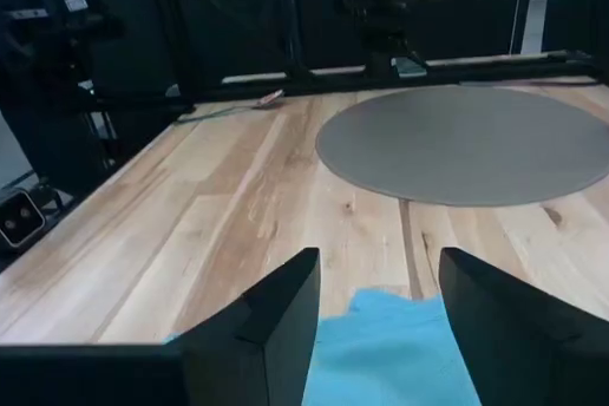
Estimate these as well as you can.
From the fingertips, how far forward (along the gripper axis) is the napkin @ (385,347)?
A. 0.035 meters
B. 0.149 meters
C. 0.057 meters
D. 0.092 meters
D
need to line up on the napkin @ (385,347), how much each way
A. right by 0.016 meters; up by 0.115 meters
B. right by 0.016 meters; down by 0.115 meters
B
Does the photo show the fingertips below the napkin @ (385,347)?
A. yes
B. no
B
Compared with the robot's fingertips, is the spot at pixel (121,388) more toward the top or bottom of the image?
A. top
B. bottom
B
